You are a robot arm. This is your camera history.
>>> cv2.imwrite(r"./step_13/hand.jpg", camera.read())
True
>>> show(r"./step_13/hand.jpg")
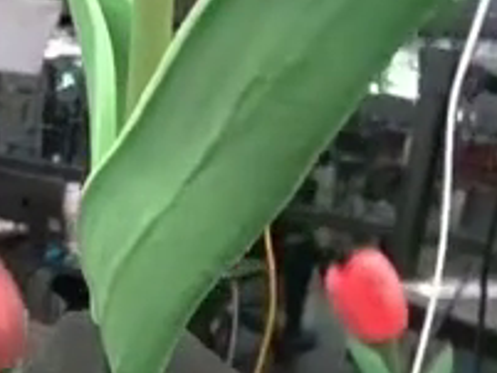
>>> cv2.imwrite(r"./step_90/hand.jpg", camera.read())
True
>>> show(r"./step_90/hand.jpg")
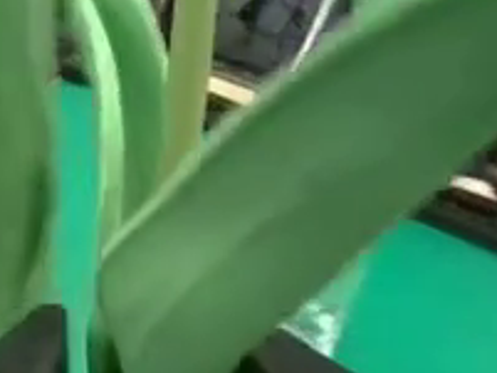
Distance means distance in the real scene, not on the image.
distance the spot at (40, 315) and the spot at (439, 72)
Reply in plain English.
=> The distance is about 5.5 cm.
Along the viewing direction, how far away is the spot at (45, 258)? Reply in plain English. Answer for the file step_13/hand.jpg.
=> 232.9 cm or so.
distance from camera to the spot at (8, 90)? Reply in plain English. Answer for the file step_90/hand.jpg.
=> I'd estimate 10.9 cm.
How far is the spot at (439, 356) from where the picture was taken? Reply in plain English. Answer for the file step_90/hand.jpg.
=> Around 56.5 cm.
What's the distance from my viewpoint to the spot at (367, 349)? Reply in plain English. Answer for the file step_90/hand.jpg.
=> 54.5 cm, roughly.
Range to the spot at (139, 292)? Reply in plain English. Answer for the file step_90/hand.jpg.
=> The spot at (139, 292) sits about 8.7 cm away.
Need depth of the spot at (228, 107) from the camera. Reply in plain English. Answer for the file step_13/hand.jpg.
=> Depth: 8.2 cm.
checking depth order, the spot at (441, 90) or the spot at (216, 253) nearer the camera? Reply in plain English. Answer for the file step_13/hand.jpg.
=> The spot at (216, 253) is closer to the camera.
